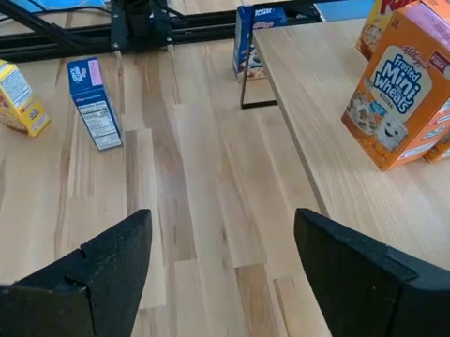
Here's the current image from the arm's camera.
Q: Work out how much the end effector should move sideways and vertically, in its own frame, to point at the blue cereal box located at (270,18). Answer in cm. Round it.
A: Move 9 cm to the right and 11 cm up.
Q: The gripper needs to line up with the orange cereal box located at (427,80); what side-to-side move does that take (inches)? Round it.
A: My estimate is 6 in to the right.
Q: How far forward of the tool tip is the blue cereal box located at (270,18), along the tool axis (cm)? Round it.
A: 38 cm forward.
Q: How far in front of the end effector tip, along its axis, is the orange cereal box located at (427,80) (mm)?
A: 124 mm forward.
